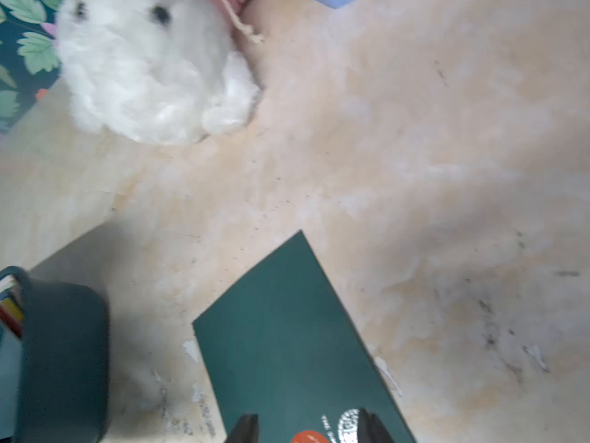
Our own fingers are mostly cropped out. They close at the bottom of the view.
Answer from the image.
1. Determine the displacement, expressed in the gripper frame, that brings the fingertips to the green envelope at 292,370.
left: 0.4 cm / down: 5.0 cm / forward: 7.3 cm
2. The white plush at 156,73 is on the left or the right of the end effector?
left
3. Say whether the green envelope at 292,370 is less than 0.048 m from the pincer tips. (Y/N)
N
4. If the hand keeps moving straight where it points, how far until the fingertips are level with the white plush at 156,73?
15.9 cm
